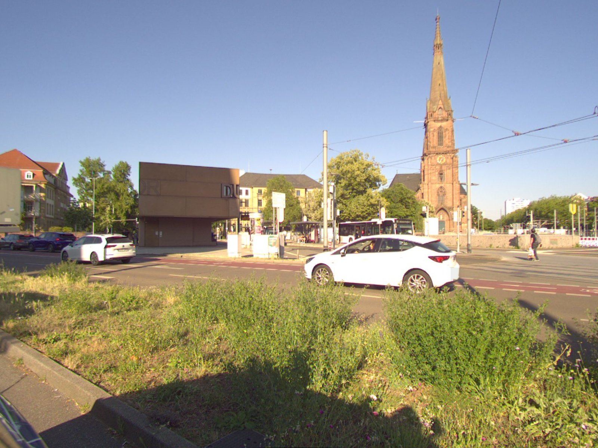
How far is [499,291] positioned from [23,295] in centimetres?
1114

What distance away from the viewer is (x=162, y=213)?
33.8m

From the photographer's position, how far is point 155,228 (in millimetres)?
36950

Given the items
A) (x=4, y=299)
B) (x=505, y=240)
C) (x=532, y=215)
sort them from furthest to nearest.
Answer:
(x=505, y=240), (x=532, y=215), (x=4, y=299)

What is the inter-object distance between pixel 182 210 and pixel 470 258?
2994 centimetres

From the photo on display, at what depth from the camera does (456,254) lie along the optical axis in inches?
333

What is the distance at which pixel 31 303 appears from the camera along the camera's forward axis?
733cm

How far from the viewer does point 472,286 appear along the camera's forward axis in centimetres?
823

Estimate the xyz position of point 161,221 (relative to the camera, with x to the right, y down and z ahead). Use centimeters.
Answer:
(-1372, -30, 3704)

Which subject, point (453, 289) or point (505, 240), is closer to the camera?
point (453, 289)

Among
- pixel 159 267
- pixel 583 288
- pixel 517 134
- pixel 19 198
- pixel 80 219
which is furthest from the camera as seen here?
pixel 80 219

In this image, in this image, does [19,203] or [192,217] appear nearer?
[19,203]

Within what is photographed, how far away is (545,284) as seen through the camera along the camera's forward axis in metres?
10.7

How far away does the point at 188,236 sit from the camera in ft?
125

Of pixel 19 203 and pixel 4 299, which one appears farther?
pixel 19 203

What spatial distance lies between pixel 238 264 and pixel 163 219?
22034 mm

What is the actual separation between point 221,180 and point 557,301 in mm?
31258

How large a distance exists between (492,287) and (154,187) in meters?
30.1

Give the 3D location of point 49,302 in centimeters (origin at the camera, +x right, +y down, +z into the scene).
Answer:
(-508, 155, 759)

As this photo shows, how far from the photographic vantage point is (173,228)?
37491 millimetres

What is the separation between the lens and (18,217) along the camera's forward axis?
10.9 meters

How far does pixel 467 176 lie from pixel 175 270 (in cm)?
2059

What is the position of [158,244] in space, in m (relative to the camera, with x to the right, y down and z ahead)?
(-13.94, 1.95, 36.91)
